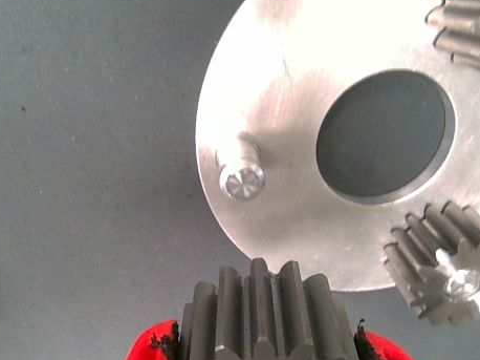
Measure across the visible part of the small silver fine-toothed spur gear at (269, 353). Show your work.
Real size ≈ 3.7 cm
Opposite edges: (181, 347), (357, 359)
Apparent size = √((357 - 181)² + (359 - 347)²) = 176 px
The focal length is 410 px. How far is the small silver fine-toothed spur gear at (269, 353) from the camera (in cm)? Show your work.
Depth = focal length · real size / apparent size = 410 · 3.7 / 176 = 8.6 cm
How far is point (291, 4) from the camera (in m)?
0.126
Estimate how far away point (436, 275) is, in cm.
14.9
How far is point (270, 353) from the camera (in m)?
0.078
